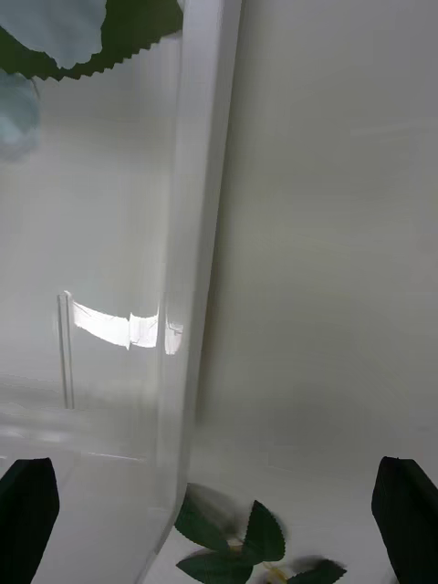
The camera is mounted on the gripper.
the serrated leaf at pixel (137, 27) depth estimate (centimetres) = 14
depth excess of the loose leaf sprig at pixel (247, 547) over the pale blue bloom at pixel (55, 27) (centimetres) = 16
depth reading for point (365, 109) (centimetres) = 16
